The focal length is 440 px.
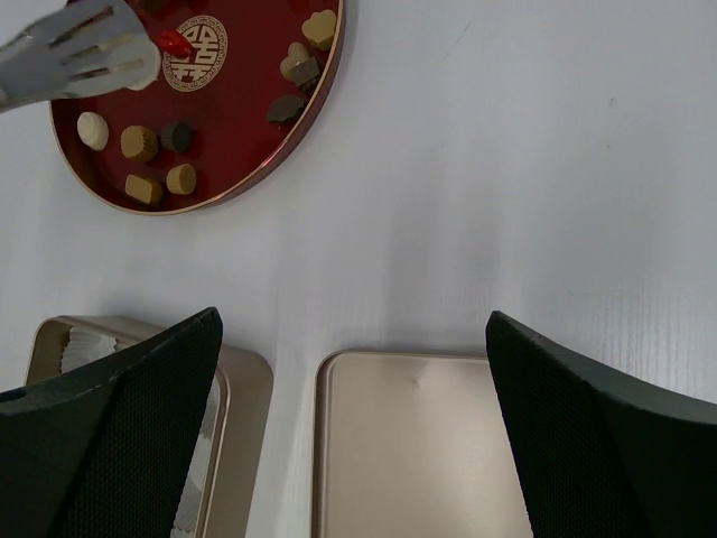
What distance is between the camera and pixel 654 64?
0.262m

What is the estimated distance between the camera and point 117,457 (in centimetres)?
8.8

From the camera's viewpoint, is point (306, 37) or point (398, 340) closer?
point (398, 340)

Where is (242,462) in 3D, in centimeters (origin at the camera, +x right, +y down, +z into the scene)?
(-8.1, 13.3, 30.0)

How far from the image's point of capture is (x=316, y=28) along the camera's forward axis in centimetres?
32.4

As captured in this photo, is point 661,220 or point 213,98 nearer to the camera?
point 661,220

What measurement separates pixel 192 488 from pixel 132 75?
0.287 m

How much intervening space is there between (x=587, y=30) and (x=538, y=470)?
28.3 cm

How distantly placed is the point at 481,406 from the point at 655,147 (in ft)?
0.616

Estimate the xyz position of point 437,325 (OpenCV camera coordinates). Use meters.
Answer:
(0.051, 0.038, 0.291)

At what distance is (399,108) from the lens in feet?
1.035

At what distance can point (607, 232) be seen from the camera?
262 mm

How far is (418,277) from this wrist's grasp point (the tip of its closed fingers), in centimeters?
15.5

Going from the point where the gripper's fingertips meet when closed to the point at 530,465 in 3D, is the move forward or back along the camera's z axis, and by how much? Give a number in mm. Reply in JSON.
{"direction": "back", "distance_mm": 39}

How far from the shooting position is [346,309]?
314 millimetres

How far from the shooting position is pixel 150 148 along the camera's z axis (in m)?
0.376

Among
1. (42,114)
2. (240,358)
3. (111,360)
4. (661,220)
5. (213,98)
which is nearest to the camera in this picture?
(111,360)

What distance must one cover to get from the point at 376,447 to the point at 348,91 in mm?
258

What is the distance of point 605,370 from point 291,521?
288 mm

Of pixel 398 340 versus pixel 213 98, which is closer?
pixel 398 340

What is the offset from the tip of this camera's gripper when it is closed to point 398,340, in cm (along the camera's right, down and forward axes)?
(2.9, 3.1, 14.9)

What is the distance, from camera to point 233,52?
0.368m

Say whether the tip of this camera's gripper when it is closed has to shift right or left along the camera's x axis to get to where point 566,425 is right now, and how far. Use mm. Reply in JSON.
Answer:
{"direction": "right", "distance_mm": 46}

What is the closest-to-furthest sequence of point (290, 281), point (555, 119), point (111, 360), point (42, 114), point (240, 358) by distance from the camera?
point (111, 360) < point (555, 119) < point (240, 358) < point (290, 281) < point (42, 114)

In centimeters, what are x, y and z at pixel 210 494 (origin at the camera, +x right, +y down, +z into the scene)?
(-9.4, 14.2, 27.3)

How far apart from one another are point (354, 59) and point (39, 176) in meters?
0.346

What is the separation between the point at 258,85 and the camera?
35.5 centimetres
